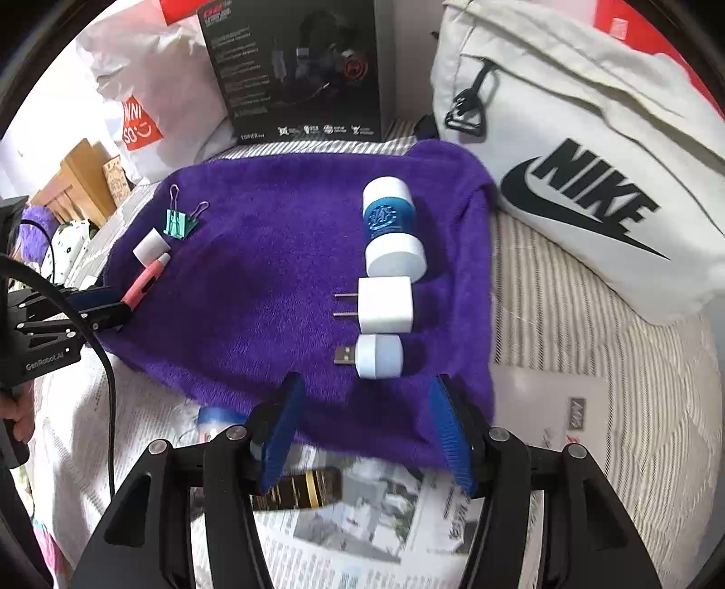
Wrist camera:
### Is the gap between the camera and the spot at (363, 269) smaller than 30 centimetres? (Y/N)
Y

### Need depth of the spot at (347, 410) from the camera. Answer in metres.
0.143 metres

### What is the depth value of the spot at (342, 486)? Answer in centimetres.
12.7 centimetres

